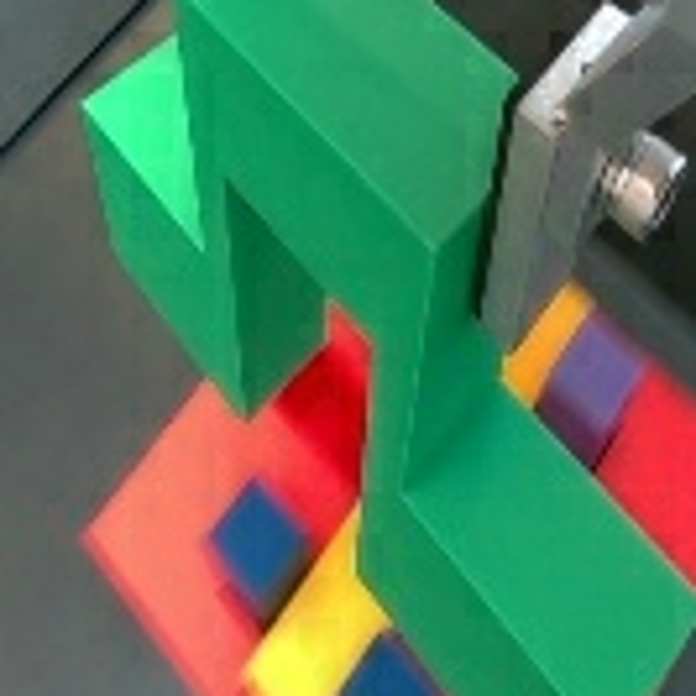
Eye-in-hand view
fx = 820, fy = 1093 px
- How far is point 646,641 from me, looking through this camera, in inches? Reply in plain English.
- The range from the camera to point 646,641 is 5.9 in.
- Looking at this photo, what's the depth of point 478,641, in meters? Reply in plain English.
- Looking through the camera, point 478,641 is about 0.158 m away.
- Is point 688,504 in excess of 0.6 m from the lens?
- No
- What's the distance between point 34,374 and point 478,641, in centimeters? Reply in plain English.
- The distance separating point 34,374 and point 478,641 is roughly 38.1 cm.
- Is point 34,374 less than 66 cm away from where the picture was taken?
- Yes
